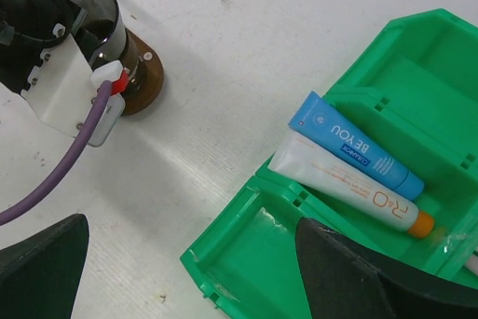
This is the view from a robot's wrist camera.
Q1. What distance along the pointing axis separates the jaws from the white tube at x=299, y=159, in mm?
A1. Around 173 millimetres forward.

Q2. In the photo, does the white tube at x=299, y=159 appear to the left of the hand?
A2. no

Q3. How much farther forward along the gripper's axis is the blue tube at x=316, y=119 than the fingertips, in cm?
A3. Still 21 centimetres.

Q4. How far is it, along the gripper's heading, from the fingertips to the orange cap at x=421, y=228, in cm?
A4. It's 11 centimetres.

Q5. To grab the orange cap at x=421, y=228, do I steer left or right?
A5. From what I can see, right.

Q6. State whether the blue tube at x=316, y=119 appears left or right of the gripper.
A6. Pretty sure it's right.

